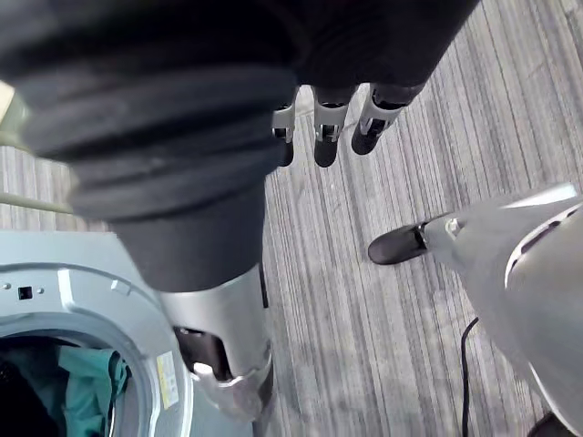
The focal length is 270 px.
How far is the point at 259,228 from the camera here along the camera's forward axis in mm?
63

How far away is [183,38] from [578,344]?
15.5 centimetres

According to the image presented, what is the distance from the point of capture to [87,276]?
0.405 m

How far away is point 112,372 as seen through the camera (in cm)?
41.9

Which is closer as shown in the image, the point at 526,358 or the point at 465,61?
the point at 526,358

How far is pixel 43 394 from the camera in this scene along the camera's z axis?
1.325 ft

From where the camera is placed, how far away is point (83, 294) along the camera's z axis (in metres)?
0.395

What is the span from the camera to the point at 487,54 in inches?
21.83

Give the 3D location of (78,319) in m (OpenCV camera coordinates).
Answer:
(-0.284, 0.127, 0.385)

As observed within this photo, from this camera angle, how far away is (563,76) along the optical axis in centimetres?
51.1

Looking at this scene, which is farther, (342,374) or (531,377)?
(342,374)

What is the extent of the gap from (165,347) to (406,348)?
47.0cm

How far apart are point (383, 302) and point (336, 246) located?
0.153 metres

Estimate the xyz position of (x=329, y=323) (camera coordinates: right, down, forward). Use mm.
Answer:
(103, 216, 623)

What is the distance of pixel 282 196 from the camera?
0.678 meters

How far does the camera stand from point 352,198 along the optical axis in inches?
24.31

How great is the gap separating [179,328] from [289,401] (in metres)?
0.707

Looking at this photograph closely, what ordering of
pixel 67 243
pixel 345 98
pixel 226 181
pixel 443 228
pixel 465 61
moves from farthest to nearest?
pixel 465 61
pixel 67 243
pixel 443 228
pixel 345 98
pixel 226 181

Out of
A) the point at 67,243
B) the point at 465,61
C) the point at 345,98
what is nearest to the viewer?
the point at 345,98

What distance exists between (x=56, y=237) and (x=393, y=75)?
0.463 metres

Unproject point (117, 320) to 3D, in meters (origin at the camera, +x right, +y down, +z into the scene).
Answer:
(-0.257, 0.144, 0.430)

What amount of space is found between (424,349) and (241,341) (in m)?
0.617
